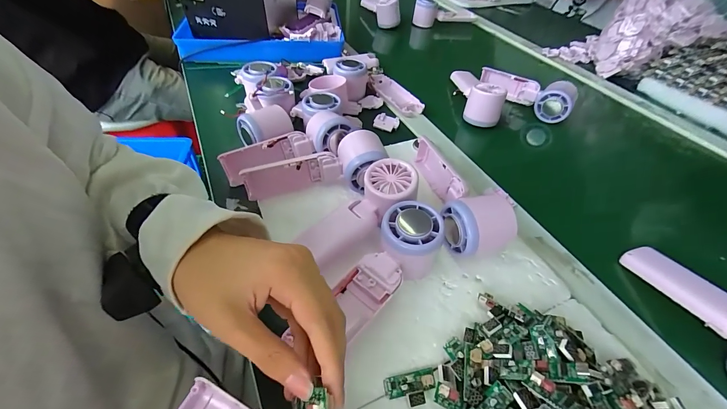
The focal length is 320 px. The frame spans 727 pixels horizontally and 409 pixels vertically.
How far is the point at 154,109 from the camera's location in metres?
0.873

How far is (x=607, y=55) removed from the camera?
2.133ft

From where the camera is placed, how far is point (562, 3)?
1.045 m

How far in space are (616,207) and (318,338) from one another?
0.668 m

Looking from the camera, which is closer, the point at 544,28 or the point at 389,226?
the point at 389,226

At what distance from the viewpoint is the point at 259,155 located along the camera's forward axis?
1.266 ft

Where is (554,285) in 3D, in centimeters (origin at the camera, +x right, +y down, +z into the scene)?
(18.5, 7.9, 30.9)

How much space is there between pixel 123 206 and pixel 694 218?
0.778 m

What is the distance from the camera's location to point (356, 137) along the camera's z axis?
0.375 metres

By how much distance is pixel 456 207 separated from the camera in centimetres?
30.3

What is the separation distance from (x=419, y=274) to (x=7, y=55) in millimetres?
332

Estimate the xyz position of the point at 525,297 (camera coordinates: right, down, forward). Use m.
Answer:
(0.153, 0.088, 0.302)

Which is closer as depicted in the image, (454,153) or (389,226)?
(389,226)

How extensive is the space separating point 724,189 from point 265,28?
81.1cm

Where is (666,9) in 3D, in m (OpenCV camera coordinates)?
(0.541, -0.348, 0.570)

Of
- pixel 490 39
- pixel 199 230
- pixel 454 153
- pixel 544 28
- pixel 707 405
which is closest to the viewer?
pixel 199 230

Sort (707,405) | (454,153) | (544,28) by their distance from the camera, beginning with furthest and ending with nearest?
(544,28) > (454,153) > (707,405)

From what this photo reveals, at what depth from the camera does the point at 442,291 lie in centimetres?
29.9

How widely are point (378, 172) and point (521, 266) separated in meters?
0.172

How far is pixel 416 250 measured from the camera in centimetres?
26.8

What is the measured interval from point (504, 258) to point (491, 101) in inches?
10.41

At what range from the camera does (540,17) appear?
40.76 inches

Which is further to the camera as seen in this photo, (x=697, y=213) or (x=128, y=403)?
(x=697, y=213)
